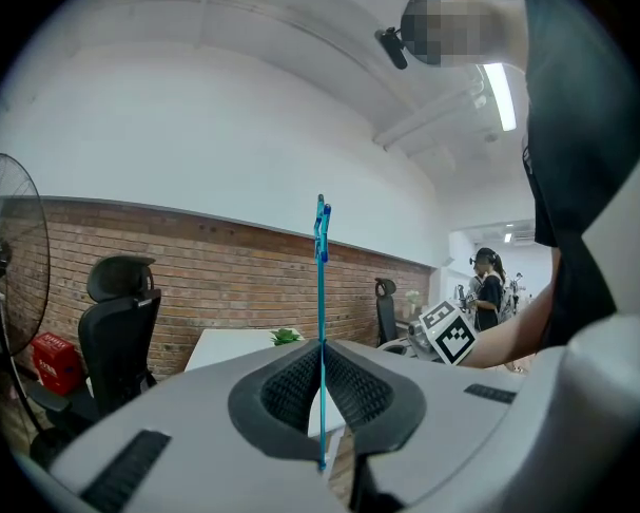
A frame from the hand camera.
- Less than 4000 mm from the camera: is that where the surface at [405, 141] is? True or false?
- true
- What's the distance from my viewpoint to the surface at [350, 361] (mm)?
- 80 mm
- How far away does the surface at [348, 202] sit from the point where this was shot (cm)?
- 136.7 cm
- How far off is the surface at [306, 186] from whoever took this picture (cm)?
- 115.1 cm
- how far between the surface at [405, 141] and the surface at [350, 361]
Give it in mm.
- 2950 mm
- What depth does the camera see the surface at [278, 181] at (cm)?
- 103.7 cm
